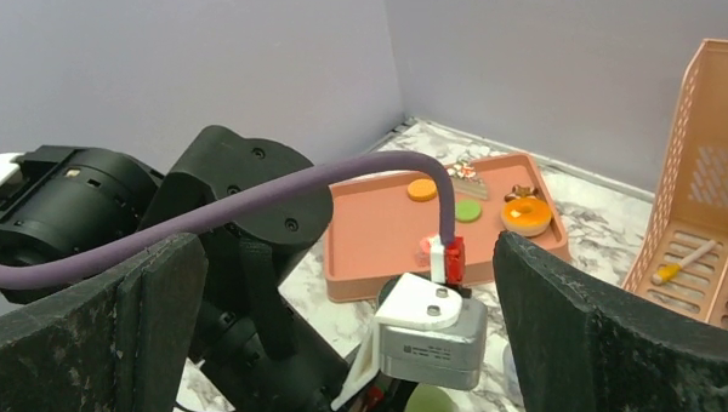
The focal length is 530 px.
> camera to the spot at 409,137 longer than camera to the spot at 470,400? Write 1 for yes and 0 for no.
1
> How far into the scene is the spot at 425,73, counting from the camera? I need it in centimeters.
100.0 cm
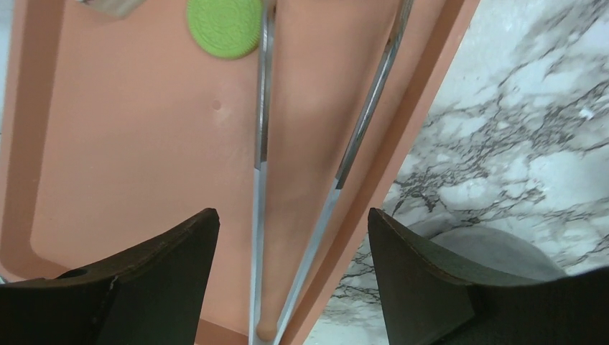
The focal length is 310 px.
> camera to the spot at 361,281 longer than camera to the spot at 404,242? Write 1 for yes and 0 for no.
1
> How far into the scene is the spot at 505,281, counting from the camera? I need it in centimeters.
6.6 cm
